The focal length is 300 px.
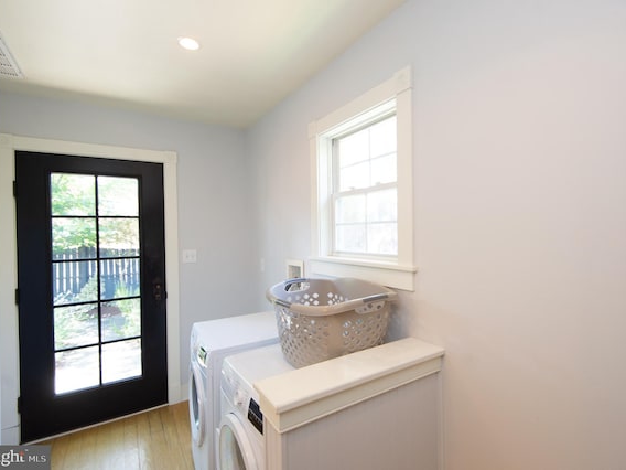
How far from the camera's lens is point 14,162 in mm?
2210

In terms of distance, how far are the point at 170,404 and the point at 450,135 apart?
117 inches

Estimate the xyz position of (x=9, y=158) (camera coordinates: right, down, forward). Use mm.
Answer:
(-2095, -531, 2183)

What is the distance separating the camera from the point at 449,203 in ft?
3.85

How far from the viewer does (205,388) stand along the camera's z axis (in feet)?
5.12

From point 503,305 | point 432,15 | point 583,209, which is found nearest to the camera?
point 583,209

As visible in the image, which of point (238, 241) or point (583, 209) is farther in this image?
point (238, 241)

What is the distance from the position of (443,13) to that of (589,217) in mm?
953

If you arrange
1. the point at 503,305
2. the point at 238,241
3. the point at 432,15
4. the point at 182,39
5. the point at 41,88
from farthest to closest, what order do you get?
the point at 238,241 → the point at 41,88 → the point at 182,39 → the point at 432,15 → the point at 503,305

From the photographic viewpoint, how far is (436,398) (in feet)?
3.95

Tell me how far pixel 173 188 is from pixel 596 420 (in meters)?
2.92

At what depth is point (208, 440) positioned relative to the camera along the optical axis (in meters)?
1.54

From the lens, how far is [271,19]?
1.44m

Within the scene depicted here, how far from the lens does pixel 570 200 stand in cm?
85

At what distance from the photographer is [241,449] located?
1.08 meters

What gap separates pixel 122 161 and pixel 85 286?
1.02 m

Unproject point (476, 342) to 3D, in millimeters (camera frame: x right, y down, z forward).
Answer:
(613, 401, 1088)

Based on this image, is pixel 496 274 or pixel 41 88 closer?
pixel 496 274

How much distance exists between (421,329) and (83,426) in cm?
268

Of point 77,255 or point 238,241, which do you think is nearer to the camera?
point 77,255

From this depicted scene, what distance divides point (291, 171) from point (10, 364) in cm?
238

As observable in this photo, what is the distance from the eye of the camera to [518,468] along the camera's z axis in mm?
978

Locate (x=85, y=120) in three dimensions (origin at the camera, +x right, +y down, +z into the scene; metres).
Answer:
(-1.76, -0.88, 2.41)
